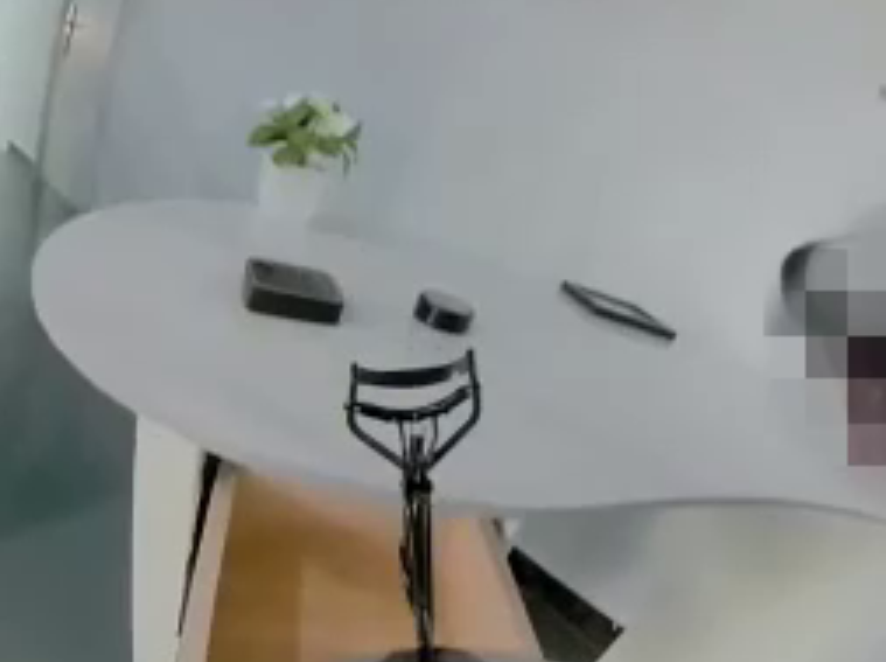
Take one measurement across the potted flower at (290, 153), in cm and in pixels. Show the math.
Physical span: about 9.5 cm
Edges: (254, 132), (334, 178)
Apparent span = sqrt((334 - 254)^2 + (178 - 132)^2) = 92 px
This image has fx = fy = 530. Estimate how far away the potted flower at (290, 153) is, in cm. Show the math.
Distance from the camera = focal length * physical span / apparent span = 530 * 9.5 / 92 = 54.7 cm
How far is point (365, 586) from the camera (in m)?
0.448
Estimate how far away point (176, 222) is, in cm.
44.4
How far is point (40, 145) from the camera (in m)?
2.850
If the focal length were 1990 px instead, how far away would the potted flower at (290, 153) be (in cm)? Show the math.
Distance from the camera = focal length * physical span / apparent span = 1990 * 9.5 / 92 = 205.5 cm
